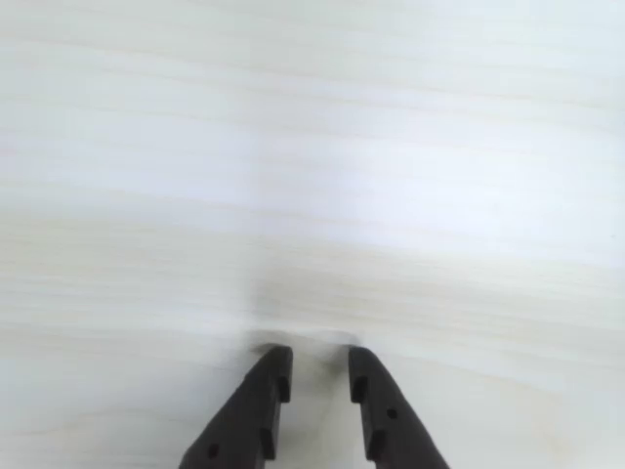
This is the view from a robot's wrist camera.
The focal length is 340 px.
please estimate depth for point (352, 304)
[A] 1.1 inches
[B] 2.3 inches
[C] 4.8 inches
[C] 4.8 inches
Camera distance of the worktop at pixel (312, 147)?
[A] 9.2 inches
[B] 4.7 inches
[B] 4.7 inches
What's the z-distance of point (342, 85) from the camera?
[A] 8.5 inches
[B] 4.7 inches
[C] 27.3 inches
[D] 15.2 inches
[B] 4.7 inches
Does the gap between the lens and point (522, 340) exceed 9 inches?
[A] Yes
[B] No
[B] No
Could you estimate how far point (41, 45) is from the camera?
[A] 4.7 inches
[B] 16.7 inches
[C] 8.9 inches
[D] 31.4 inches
[A] 4.7 inches
